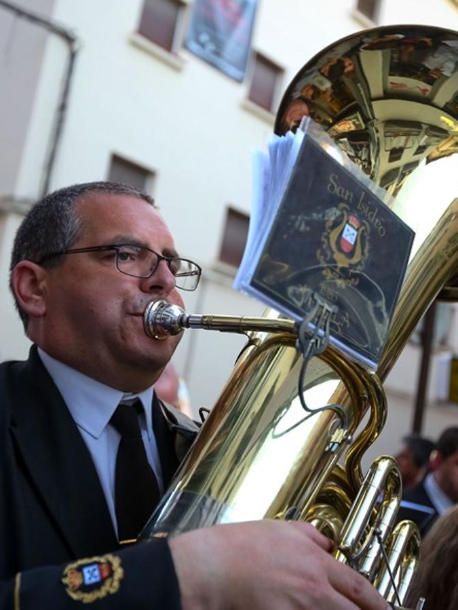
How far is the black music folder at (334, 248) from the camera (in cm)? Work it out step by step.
Opposite edges: (277, 136), (375, 369)
Actual span ≈ 36.2 cm
Apparent span = sqrt((375 - 277)^2 + (369 - 136)^2) = 253 px
Focal length ≈ 890 px
Depth = focal length * actual span / apparent span = 890 * 36.2 / 253 = 127.3 cm
